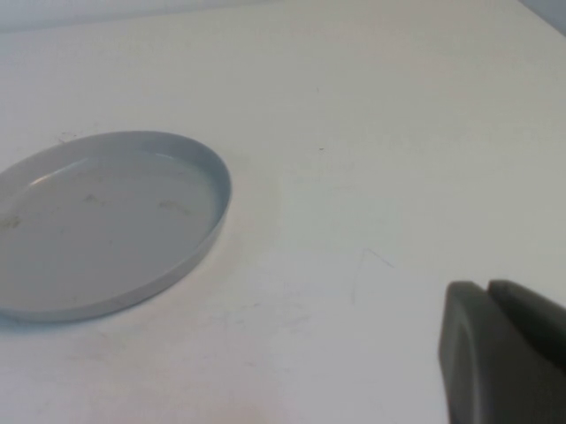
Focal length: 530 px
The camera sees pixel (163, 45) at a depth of 614 millimeters.
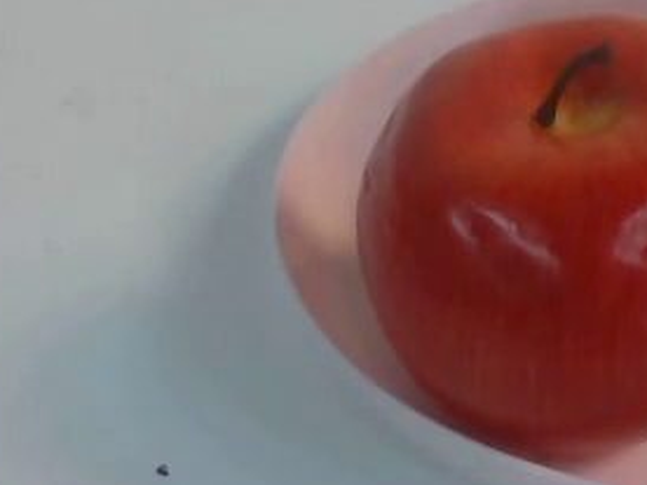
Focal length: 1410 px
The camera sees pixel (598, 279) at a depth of 227 millimeters.
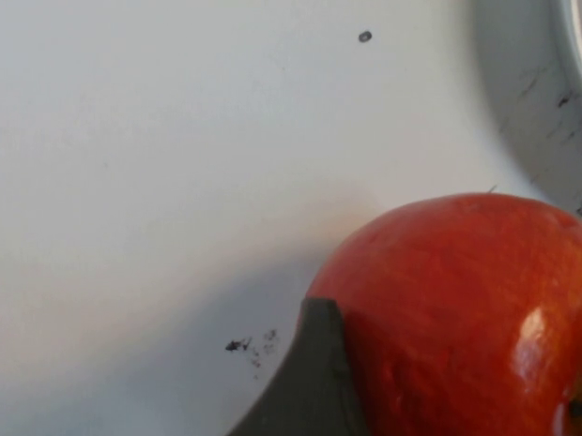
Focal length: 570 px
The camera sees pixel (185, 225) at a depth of 175 millimeters.
